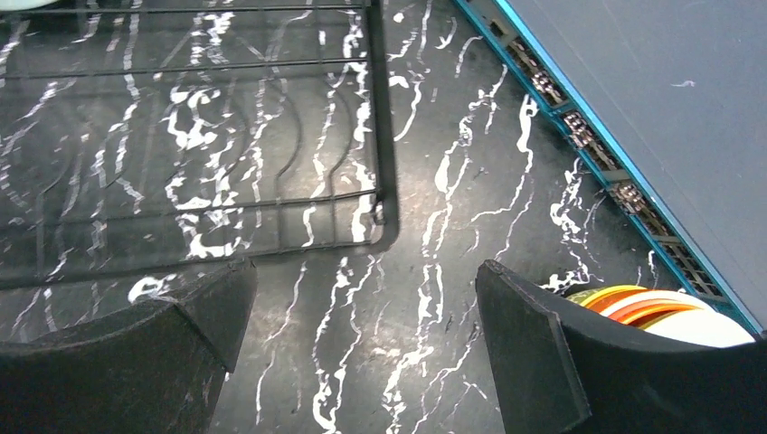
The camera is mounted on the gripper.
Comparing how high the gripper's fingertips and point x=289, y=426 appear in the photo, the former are higher.
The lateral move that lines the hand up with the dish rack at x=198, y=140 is 4.7 in to the left.
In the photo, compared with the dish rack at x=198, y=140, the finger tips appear lower.
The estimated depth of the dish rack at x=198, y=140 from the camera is 10.7 in.
